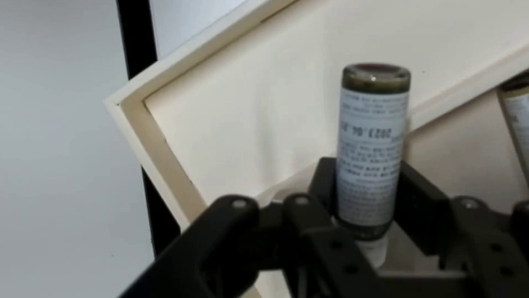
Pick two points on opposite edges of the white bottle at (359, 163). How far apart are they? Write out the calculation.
True size ≈ 2.3 cm
Endpoints: (336, 161), (400, 167)
Size in pixels = √((400 - 336)² + (167 - 161)²) = 64 px
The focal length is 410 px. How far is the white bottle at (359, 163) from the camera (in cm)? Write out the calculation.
Depth = focal length · true size / size in pixels = 410 · 2.3 / 64 = 14.7 cm
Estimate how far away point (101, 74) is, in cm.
23.3
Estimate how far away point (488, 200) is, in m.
0.215
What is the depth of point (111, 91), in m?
0.233
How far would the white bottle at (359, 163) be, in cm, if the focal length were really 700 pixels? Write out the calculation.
Depth = focal length · true size / size in pixels = 700 · 2.3 / 64 = 25.2 cm
